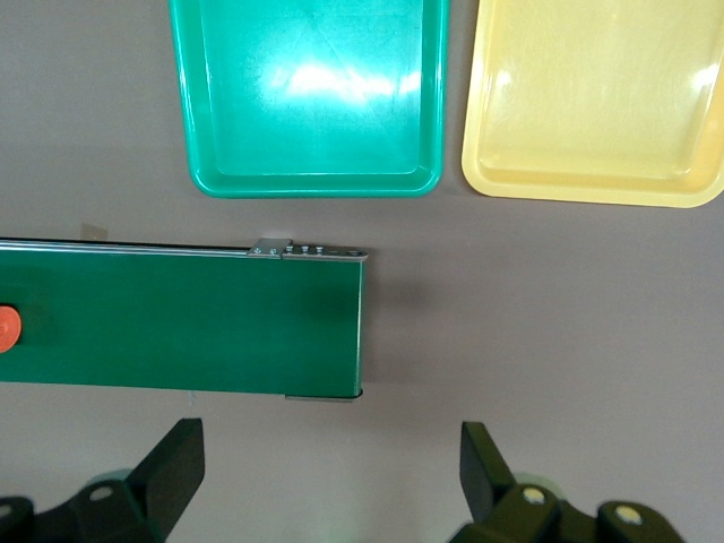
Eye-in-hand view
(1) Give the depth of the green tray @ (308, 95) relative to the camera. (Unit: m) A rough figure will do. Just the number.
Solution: 0.43
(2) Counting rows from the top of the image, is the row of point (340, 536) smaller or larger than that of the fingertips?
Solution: larger
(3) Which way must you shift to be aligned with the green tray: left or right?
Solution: left
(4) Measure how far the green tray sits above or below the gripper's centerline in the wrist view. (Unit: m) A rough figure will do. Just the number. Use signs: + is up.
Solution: 0.20
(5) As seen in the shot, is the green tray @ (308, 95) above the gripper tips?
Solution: yes
